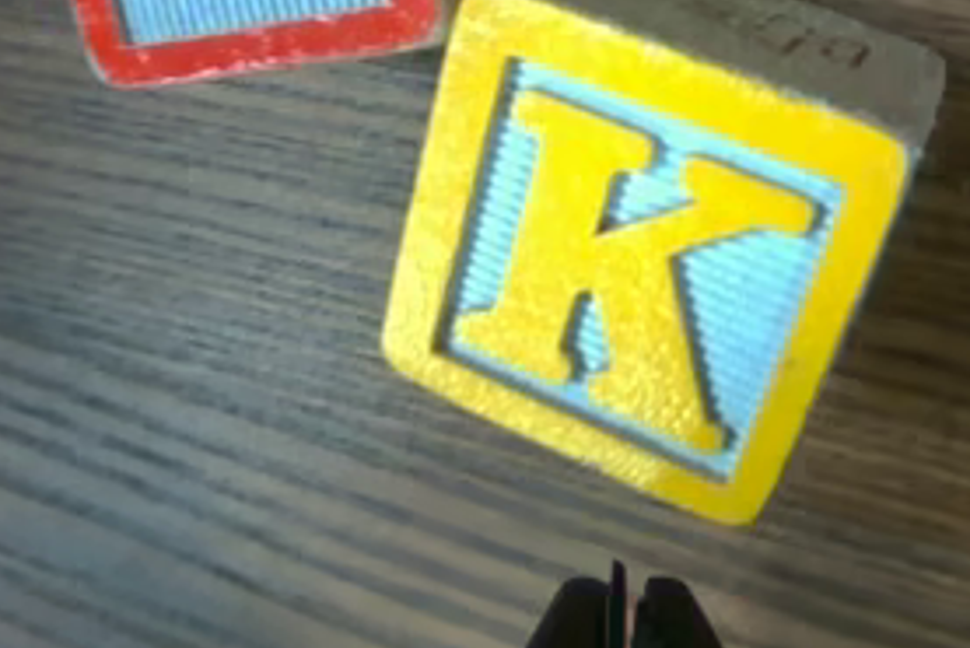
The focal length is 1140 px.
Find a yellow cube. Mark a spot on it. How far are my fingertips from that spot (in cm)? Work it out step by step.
Where the fingertips would meet: at (624, 632), depth ≈ 9.5 cm
Yellow cube: at (681, 127), depth ≈ 6.9 cm
Ahead = object depth − fingertip depth = 6.9 − 9.5 = -2.6 cm
Right of the fingertips ≈ 0.3 cm
Down from the fingertips ≈ -4.0 cm
Total distance = √(ahead² + right² + down²) = √((-2.6)² + 0.3² + (-4.0)²) = 4.8 cm
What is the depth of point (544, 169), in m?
0.07
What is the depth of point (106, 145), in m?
0.12
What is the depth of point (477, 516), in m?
0.12
